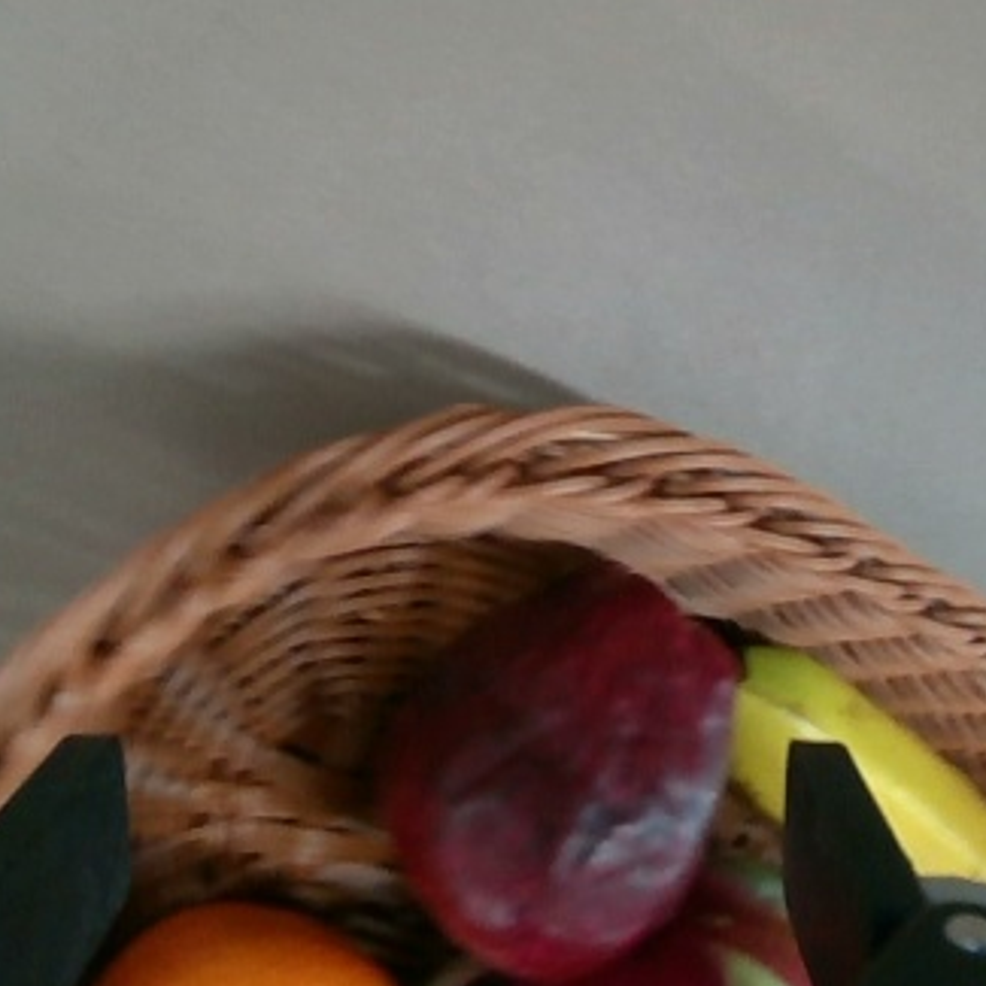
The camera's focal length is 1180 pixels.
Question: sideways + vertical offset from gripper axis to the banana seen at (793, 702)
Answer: 2.9 inches to the right; 1.1 inches down.

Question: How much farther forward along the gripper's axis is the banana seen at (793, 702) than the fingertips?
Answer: ~4.5 inches.

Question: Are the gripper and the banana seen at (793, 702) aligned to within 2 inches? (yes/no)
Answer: No.

